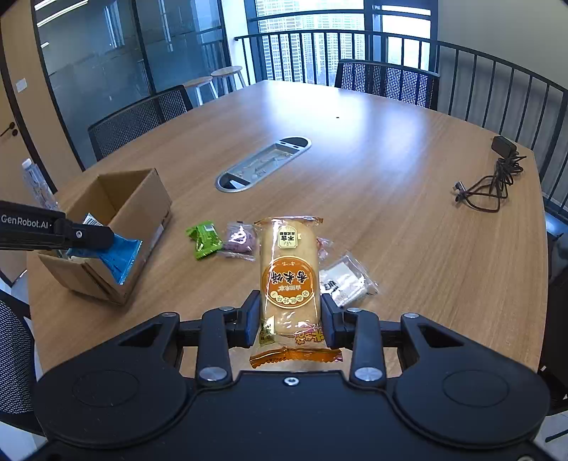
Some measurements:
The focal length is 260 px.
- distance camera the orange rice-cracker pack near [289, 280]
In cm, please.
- Estimated at 14.0 cm.
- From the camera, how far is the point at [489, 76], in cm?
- Approximately 98.3 cm.
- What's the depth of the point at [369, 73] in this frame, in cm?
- Close to 94.0 cm.
